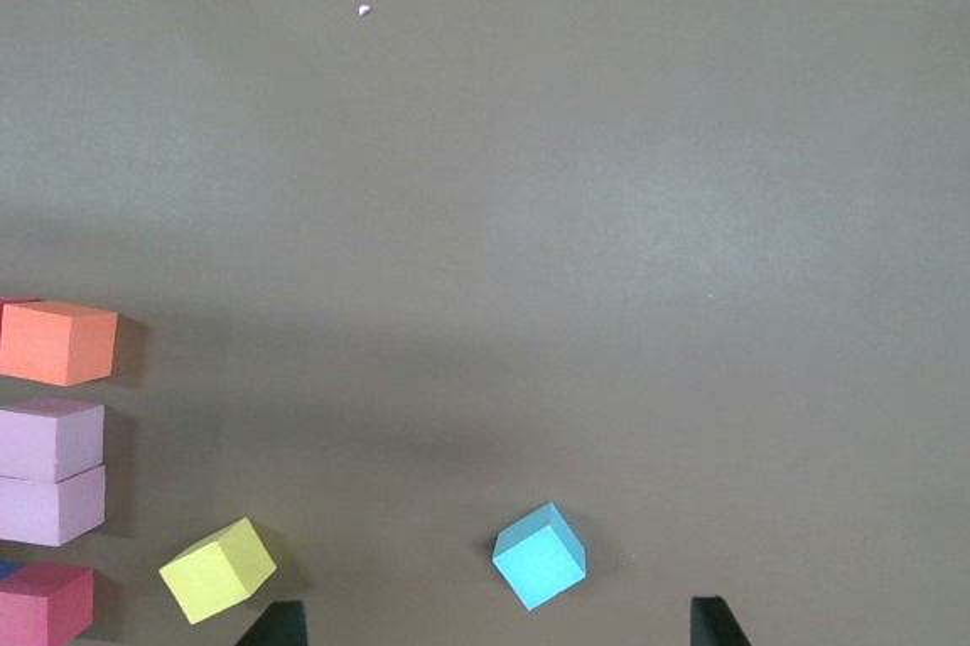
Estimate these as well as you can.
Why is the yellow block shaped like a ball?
The yellow block isn't a ball; it has flat faces and straight edges like a cube.
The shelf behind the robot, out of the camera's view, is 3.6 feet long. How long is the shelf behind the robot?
The shelf behind the robot is 3.6 feet long.
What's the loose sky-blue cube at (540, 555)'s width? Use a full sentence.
The breadth of the loose sky-blue cube at (540, 555) is about 7.4 cm.
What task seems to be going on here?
A gripper seems to be picking up or arranging coloured blocks on a grey surface.
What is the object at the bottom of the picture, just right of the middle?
A light blue cube
